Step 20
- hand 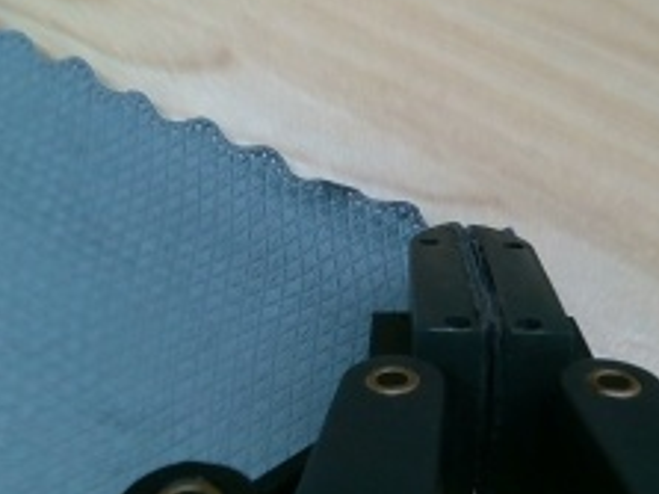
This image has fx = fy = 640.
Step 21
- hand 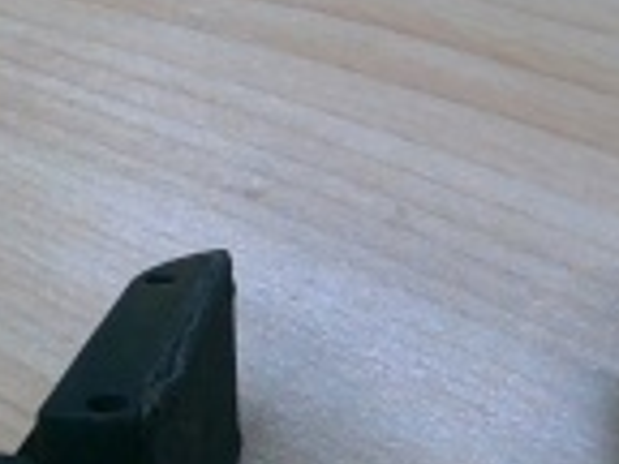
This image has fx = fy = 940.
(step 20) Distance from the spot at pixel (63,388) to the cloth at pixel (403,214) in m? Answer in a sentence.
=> The distance is about 0.067 metres.
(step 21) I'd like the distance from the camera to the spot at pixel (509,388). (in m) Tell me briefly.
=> Estimated at 0.110 metres.
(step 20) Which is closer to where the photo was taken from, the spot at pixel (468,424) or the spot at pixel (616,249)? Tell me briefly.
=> The spot at pixel (468,424).
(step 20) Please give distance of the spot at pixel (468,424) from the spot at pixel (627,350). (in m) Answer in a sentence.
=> It's about 0.053 metres.
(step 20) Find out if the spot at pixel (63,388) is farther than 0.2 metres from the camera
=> No.
